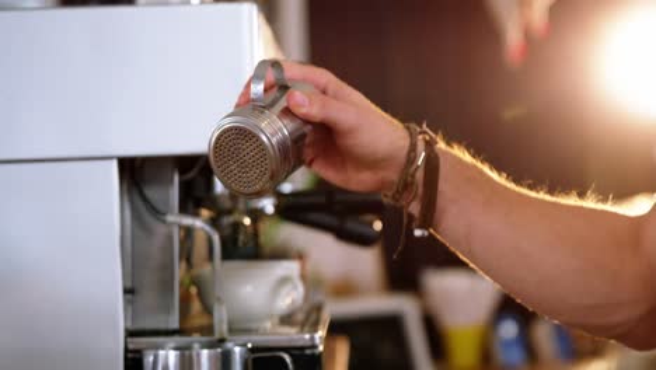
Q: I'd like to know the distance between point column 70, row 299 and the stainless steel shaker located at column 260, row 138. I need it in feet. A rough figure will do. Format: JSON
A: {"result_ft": 1}
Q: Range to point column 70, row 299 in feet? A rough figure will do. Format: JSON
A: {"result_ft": 5}
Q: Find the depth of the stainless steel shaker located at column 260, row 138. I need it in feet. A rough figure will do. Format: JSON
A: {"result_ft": 5}
